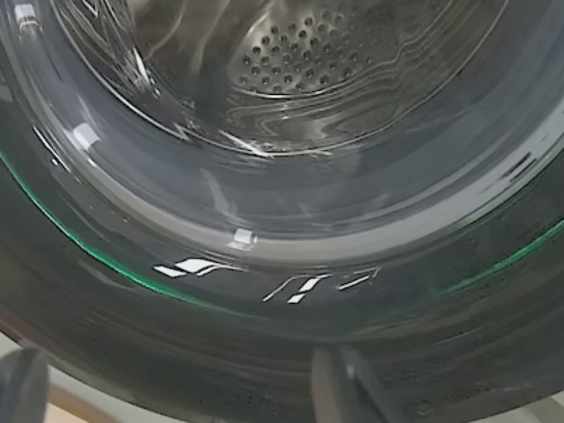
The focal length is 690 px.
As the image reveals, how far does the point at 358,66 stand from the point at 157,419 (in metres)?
0.300

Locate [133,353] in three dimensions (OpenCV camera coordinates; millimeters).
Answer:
(-96, 93, 431)

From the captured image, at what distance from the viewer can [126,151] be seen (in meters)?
0.426

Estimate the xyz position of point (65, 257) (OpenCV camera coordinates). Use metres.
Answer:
(-0.136, 0.028, 0.416)

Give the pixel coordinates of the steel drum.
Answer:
[305, 34]

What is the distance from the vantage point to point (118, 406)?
0.504m

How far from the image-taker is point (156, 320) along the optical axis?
0.435 metres

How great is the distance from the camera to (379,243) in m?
0.451

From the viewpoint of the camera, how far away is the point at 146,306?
17.09 inches

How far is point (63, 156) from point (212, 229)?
0.105m

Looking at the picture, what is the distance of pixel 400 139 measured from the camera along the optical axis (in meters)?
0.447

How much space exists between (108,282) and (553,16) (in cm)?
29.8

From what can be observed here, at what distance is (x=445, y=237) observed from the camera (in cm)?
44.3

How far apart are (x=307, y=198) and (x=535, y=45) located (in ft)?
0.504

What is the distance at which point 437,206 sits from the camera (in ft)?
1.462
